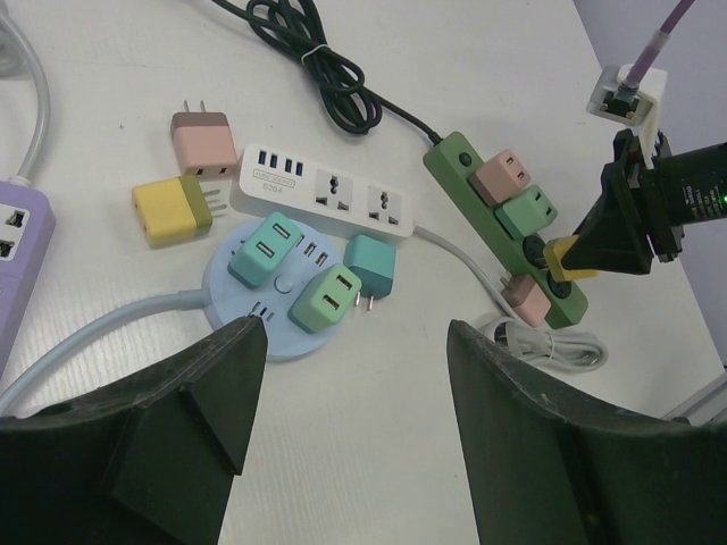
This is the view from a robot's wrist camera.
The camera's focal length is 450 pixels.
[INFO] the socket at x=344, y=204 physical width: 5.4 centimetres
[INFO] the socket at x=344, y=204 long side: 15.8 centimetres
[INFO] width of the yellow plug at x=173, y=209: 4.5 centimetres
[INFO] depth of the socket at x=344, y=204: 37.5 centimetres
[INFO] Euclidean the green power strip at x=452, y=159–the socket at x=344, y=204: 14.6 centimetres
